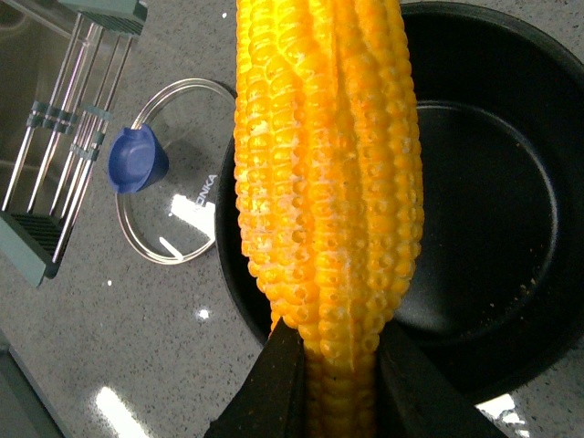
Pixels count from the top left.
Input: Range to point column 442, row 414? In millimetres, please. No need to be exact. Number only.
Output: 60
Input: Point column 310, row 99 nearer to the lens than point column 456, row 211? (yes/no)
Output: yes
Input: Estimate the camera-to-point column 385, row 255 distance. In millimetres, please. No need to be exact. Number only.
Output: 77
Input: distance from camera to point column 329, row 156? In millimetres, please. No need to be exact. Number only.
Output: 74
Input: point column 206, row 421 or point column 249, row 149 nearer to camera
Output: point column 249, row 149
